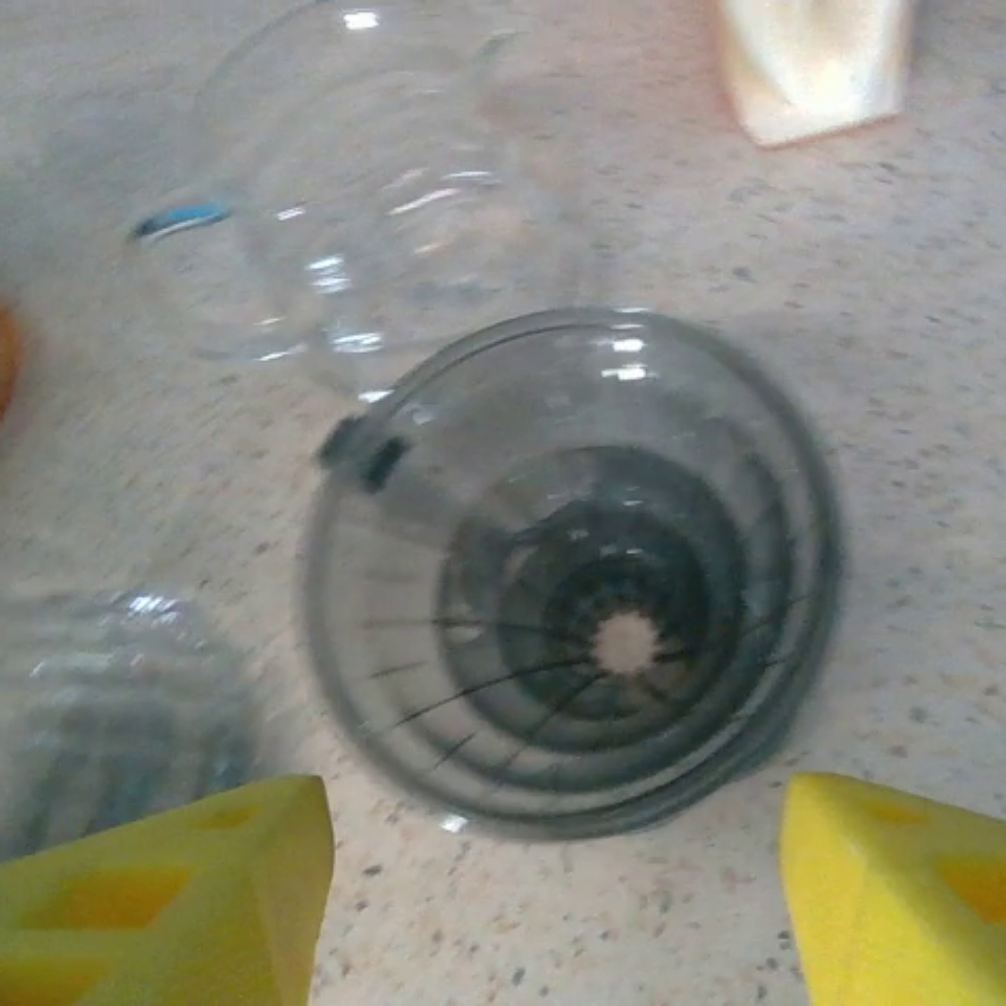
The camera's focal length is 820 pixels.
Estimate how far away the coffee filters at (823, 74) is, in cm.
26.5
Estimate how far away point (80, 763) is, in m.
0.262
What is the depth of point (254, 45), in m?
0.387
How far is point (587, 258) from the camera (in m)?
0.283
